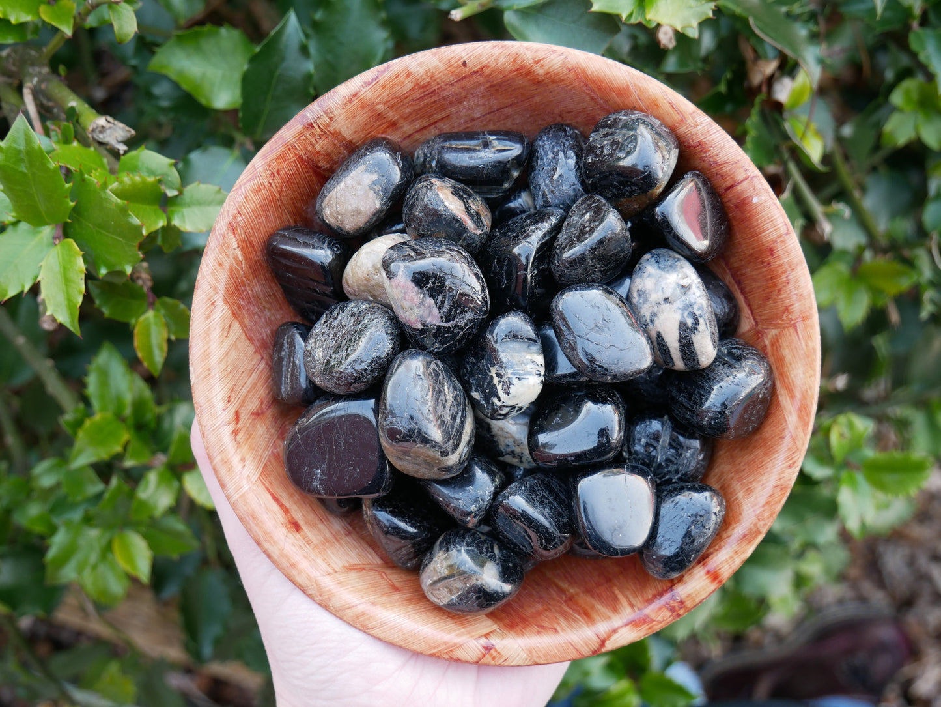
The camera sees the black tourmaline stone at pixel (424,418) at a depth of 21.7 centimeters.
The camera is separated from the wooden bowl at pixel (256,311) by 24.6 centimeters.
The pile of black stones lies at roughly 22.5 centimeters from the camera.
The spot at (568,150) has a depth from the camera of 24.3 centimeters.
